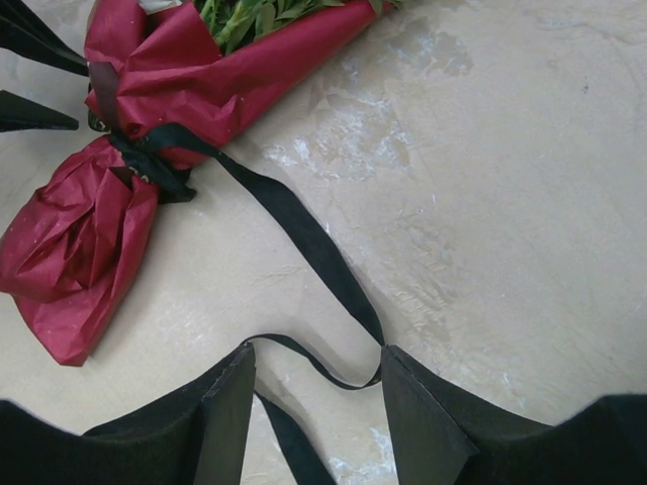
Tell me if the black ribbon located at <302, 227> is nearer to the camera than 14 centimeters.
No.

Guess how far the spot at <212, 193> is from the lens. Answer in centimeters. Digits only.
35.0

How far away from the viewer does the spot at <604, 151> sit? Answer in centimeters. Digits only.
29.8

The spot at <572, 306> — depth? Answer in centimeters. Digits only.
29.1

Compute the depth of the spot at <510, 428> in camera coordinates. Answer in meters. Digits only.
0.071

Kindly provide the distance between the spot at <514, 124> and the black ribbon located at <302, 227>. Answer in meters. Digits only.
0.169

